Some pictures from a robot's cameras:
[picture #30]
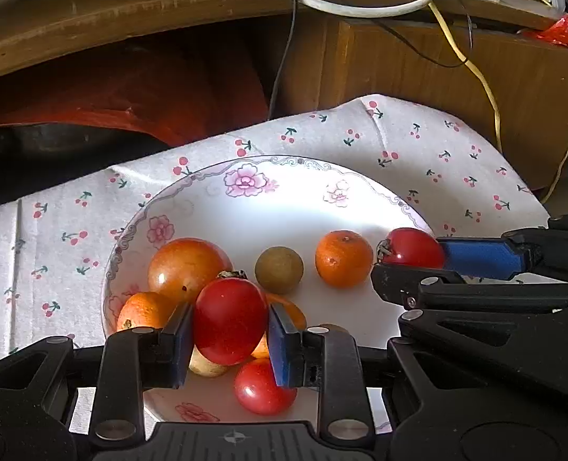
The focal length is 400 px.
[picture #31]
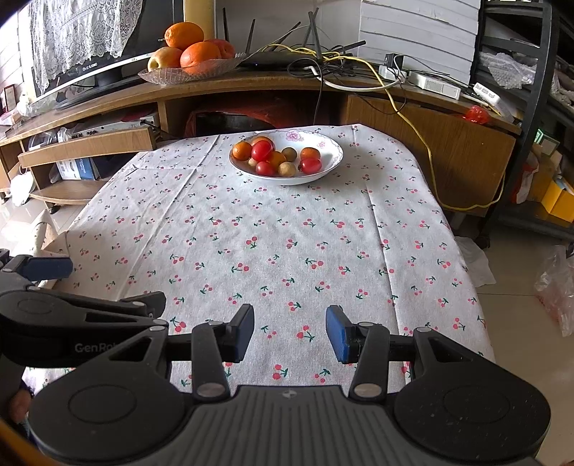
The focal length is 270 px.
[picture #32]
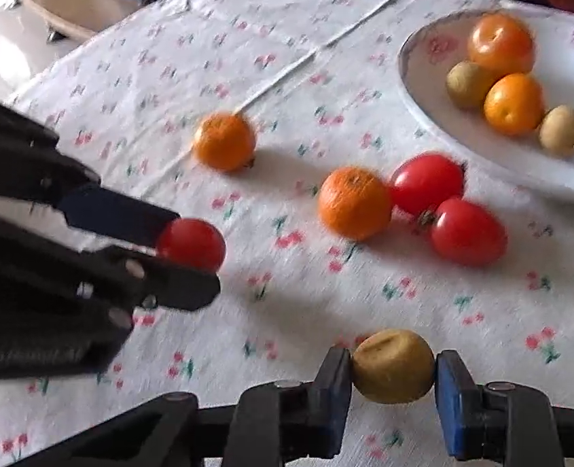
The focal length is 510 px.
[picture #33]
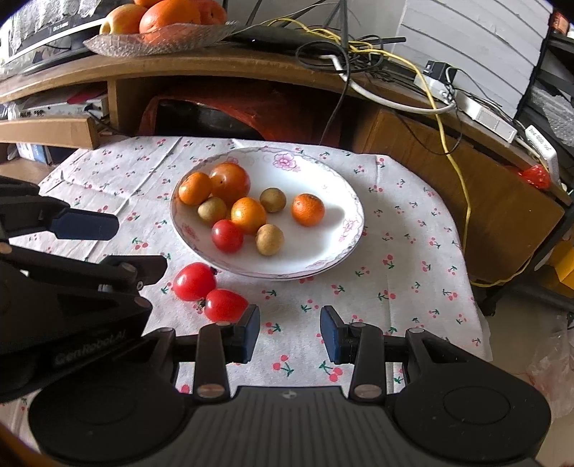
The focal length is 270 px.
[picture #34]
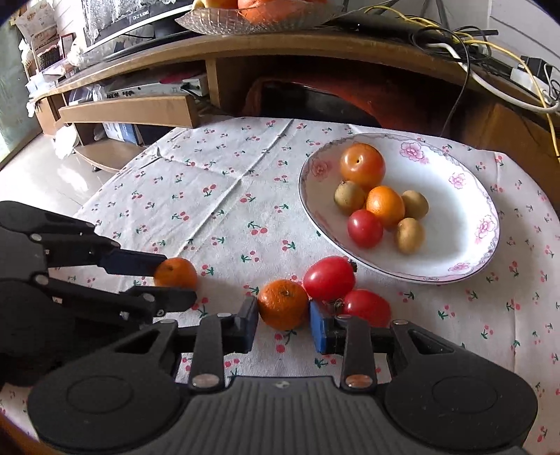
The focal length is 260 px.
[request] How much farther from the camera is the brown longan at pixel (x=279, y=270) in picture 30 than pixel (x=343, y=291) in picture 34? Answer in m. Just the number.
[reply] 0.046
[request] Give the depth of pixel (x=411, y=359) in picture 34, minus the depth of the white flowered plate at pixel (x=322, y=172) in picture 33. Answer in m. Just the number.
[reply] -0.232
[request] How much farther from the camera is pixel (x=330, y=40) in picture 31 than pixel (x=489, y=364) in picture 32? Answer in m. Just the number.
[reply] 0.477
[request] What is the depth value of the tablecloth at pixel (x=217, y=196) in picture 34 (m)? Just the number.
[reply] 0.254
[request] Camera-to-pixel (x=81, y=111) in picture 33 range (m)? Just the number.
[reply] 0.301
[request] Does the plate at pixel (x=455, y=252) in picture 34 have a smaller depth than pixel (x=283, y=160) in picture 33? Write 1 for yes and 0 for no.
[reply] 1
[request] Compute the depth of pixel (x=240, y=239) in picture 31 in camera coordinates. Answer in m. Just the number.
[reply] 0.319
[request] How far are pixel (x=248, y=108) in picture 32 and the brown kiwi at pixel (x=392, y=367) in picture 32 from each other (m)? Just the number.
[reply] 0.206
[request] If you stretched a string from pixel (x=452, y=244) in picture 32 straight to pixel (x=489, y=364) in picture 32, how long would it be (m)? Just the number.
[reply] 0.052
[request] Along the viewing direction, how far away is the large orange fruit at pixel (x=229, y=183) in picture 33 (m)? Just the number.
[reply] 0.244
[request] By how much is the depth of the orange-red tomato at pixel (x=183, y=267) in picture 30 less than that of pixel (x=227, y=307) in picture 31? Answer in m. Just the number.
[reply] 0.073
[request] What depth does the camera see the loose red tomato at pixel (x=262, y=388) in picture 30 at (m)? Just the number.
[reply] 0.159
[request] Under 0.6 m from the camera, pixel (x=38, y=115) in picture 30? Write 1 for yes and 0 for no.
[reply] 1
